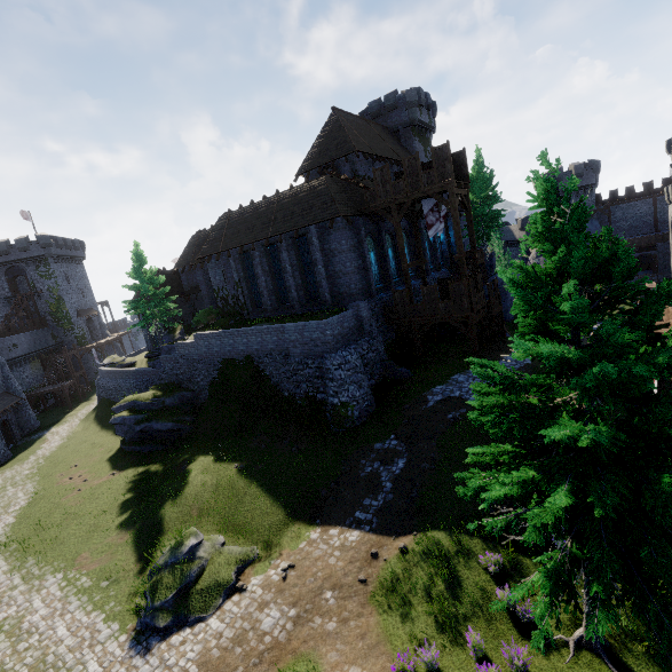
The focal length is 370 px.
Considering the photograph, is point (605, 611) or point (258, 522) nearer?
point (605, 611)

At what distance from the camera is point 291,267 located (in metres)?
27.1

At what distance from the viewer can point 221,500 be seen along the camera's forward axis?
62.2 feet

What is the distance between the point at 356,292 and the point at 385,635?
18.6 meters

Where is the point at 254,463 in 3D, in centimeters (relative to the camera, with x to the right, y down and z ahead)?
(-446, 696, 2052)

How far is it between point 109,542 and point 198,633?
8870 mm

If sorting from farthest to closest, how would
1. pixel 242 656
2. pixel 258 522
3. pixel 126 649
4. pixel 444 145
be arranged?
pixel 444 145, pixel 258 522, pixel 126 649, pixel 242 656

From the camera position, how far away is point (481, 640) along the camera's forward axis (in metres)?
9.80

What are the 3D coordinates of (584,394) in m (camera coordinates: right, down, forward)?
(4.18, 0.97, 6.10)

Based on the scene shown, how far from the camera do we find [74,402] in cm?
4902

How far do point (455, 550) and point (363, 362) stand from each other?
1167cm

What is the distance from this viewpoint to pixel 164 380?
33.0 metres

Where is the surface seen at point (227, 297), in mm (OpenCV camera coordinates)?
(-9623, -3552, 32696)

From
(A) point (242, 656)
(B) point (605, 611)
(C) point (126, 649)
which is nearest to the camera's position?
(B) point (605, 611)

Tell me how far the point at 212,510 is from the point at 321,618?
8.87m

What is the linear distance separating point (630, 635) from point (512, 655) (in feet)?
9.37

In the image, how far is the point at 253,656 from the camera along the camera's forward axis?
1143cm

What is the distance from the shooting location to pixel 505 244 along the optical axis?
66.0 metres

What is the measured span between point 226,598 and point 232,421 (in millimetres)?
12475

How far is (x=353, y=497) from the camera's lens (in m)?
16.4

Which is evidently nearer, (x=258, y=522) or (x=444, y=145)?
(x=258, y=522)

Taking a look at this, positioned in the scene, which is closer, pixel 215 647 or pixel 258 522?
pixel 215 647

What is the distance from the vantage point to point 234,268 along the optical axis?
30504mm
